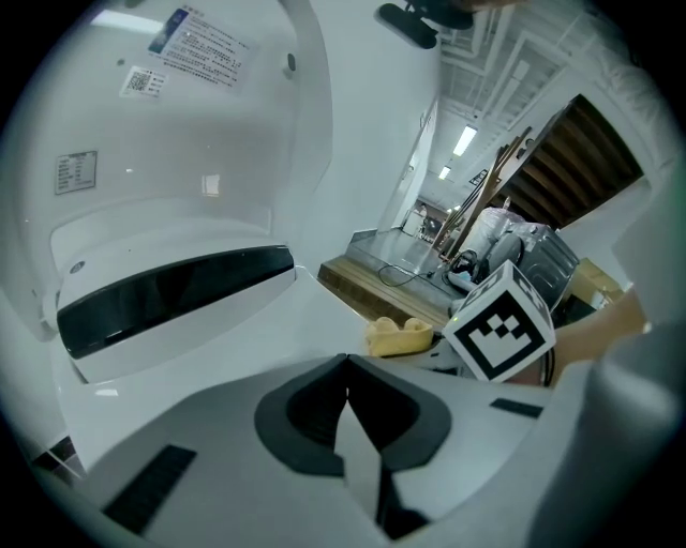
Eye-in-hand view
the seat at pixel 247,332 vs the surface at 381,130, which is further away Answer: the surface at 381,130
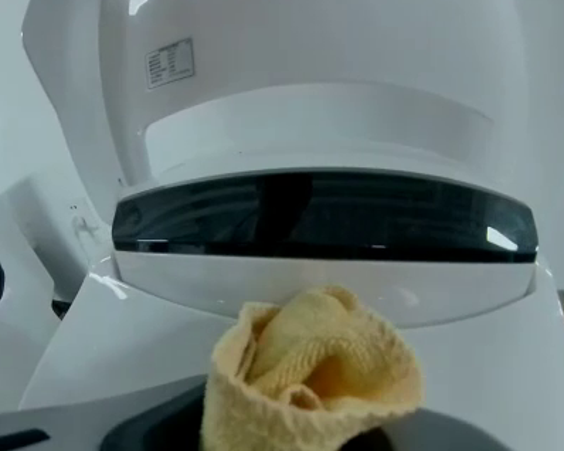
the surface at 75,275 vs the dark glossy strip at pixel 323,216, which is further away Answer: the surface at 75,275
